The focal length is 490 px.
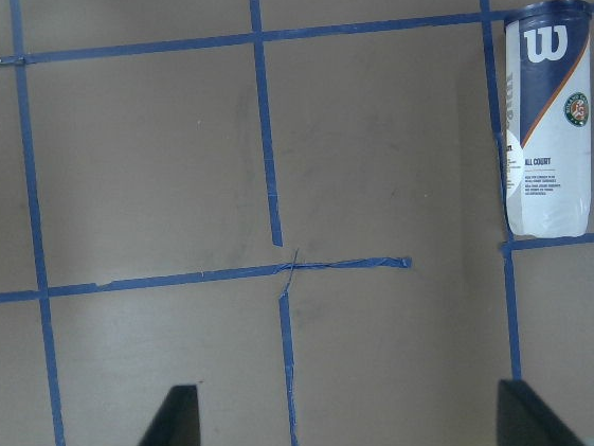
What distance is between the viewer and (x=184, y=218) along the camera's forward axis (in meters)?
0.507

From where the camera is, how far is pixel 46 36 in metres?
0.496

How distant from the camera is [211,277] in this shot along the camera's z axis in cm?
51.0

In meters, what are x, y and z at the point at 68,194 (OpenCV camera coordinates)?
(-0.233, -0.029, 0.505)

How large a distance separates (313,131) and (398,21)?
142 millimetres

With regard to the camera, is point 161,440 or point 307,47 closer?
point 161,440

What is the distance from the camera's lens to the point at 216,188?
0.506m

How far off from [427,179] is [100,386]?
1.317ft

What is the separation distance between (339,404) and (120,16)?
0.457 meters

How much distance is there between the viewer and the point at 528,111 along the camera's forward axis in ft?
1.468

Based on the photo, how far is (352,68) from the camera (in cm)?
50.0

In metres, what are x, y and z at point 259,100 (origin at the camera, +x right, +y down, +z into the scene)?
(-0.038, -0.125, 0.501)

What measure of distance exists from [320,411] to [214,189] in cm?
25.8

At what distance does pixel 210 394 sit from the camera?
517 millimetres

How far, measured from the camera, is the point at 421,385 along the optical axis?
0.518 meters

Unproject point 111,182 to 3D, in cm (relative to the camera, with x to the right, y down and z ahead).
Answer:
(-18.9, -4.1, 50.4)

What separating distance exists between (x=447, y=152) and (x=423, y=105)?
5.4 centimetres

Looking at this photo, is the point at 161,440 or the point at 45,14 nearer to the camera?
the point at 161,440

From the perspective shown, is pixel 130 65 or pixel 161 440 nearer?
pixel 161 440

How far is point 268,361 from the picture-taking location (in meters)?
0.515

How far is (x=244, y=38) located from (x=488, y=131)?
0.885 ft
